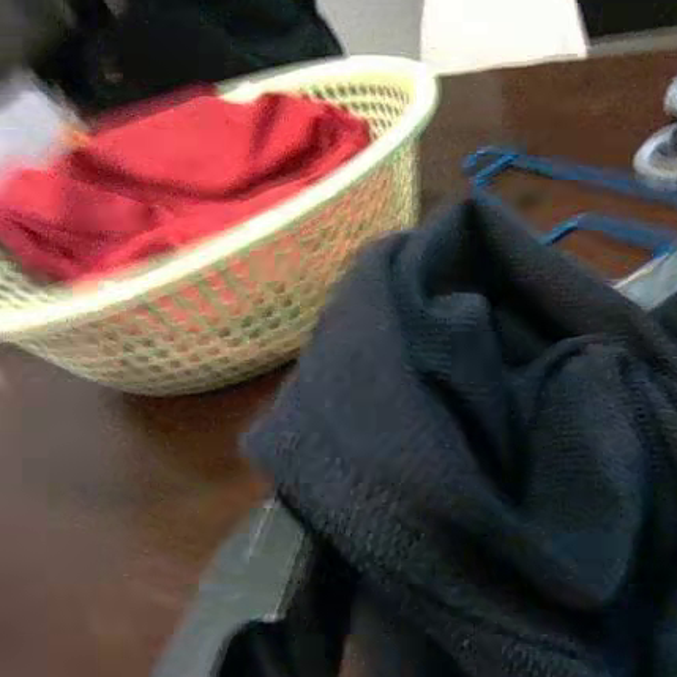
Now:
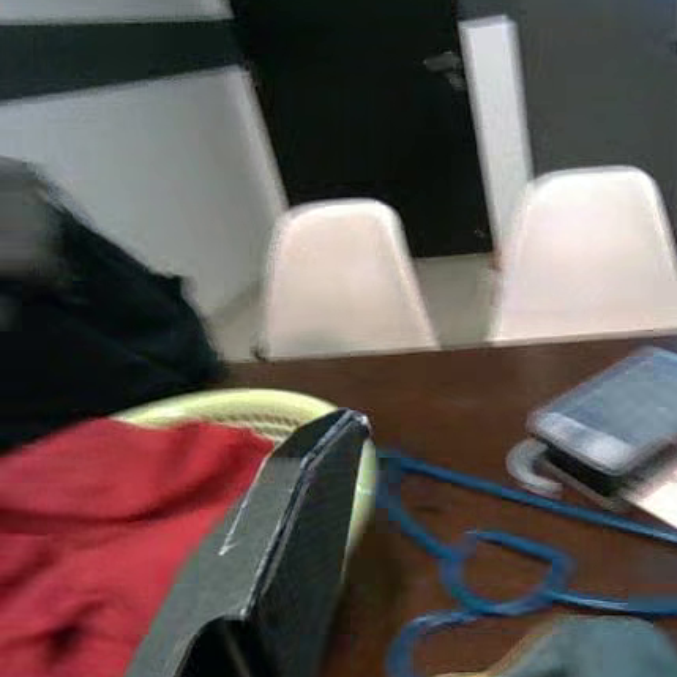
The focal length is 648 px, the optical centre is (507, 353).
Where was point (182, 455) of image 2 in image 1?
[267, 131]
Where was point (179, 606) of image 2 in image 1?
on the gripper
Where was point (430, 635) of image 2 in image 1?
hidden
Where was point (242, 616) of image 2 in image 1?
on the gripper
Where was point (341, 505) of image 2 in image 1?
on the gripper
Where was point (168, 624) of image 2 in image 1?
on the gripper
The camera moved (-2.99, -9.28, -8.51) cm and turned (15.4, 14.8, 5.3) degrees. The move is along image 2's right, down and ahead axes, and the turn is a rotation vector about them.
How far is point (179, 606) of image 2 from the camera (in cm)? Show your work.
Match in image 1: it moves with the camera, so can't triangulate
Depth by eye ≈ 6.9 cm
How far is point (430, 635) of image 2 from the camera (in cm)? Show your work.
Match in image 1: hidden, so can't triangulate
Depth by eye ≈ 38.0 cm
